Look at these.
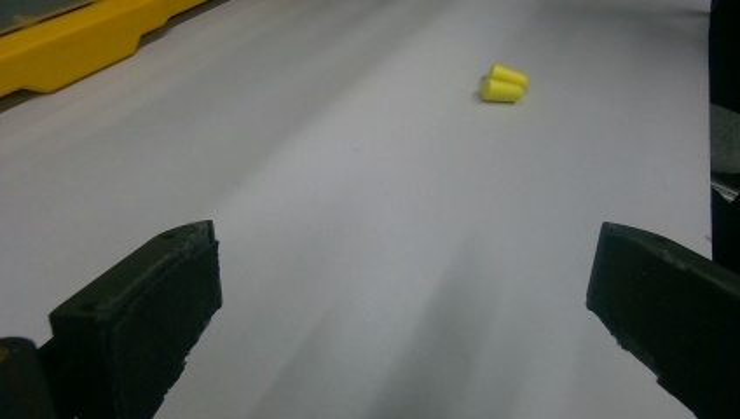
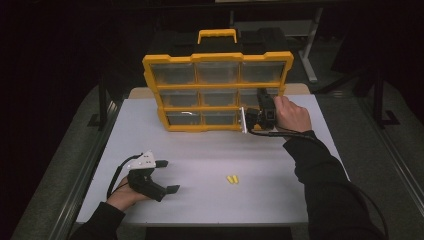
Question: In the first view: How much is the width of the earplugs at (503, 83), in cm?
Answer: 2.4cm.

